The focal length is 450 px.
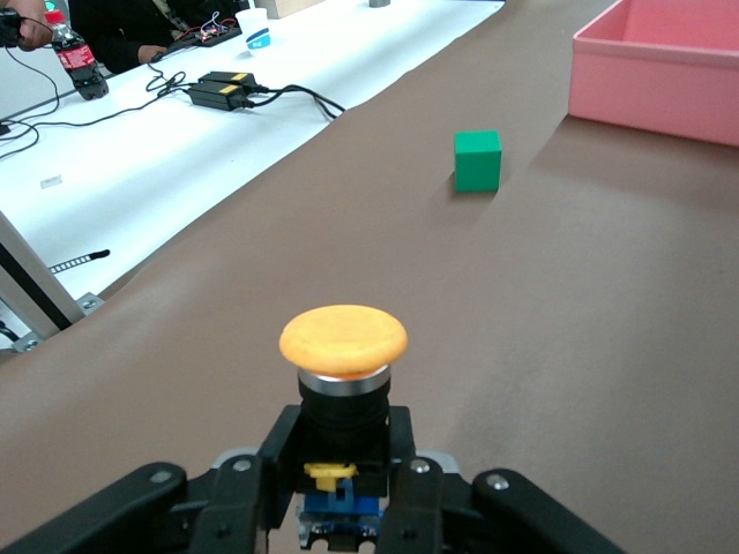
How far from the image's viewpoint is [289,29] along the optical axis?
1.121 m

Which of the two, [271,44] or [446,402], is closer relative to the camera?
[446,402]

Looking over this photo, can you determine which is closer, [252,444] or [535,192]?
[252,444]

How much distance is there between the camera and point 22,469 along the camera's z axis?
12.69 inches

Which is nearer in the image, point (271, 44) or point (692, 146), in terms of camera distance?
point (692, 146)

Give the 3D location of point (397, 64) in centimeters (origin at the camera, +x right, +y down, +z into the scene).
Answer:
(4.7, -41.9, 85.5)

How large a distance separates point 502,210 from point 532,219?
0.034 m

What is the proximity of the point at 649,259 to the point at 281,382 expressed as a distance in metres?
0.344

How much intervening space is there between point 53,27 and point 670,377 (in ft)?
3.768

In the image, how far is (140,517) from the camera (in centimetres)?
9.8

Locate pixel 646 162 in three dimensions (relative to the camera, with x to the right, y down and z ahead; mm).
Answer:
(318, -140, 518)

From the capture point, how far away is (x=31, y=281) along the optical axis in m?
0.367

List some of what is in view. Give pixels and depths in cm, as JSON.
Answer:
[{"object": "button", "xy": [343, 346], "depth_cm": 12.1}]

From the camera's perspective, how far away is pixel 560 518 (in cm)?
9.6

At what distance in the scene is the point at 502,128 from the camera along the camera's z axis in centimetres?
60.9

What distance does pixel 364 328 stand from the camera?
0.429 ft

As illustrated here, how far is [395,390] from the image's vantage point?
0.336 metres

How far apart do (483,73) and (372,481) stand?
773 millimetres
